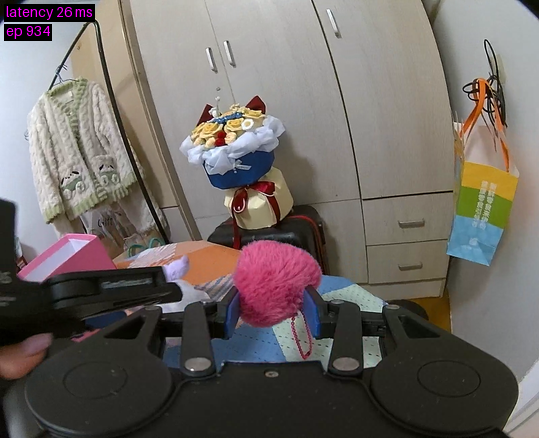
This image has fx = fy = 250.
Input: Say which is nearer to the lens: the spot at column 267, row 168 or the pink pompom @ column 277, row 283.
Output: The pink pompom @ column 277, row 283.
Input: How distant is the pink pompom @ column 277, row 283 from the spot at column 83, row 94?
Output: 134.1cm.
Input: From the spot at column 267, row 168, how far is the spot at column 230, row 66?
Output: 41.8cm.
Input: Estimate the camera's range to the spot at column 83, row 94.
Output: 81.8cm.
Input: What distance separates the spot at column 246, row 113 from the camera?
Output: 60.8cm.
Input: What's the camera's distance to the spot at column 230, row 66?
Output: 71.3cm.
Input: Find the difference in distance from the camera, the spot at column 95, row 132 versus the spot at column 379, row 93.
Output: 29.3cm.
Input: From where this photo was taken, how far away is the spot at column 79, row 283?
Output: 10.5cm.
